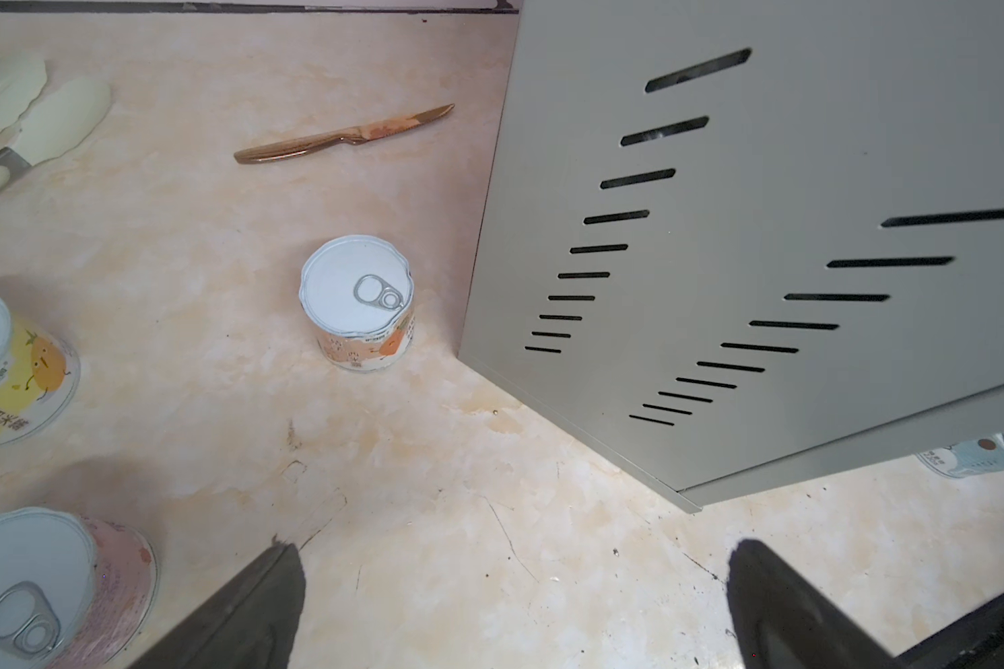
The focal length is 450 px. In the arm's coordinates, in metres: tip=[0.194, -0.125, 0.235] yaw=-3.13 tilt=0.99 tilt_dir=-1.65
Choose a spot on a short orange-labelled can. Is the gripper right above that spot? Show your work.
Short orange-labelled can: pixel (357, 300)
Going straight down, the gripper lands at: (454, 587)
Gap right in the picture ≈ -0.075 m
Gap up in the picture ≈ 0.156 m
Picture right, in the arm's axes = (cos(yaw), sin(yaw)) = (cos(-3.13), sin(-3.13)) = (-1.000, -0.012)
Picture up, in the arm's axes = (-sin(yaw), cos(yaw)) = (0.012, -1.000)
Move = gap right × picture right + gap up × picture up = -0.075 × (-1.000, -0.012) + 0.156 × (0.012, -1.000) = (0.077, -0.155) m
New position = tip + move = (0.194, -0.125) + (0.077, -0.155) = (0.271, -0.280) m
Distance to move = √(0.077² + (-0.155)²) = 0.173 m
Lined up (within 0.02 m)? 0.173 ≥ 0.02, so no
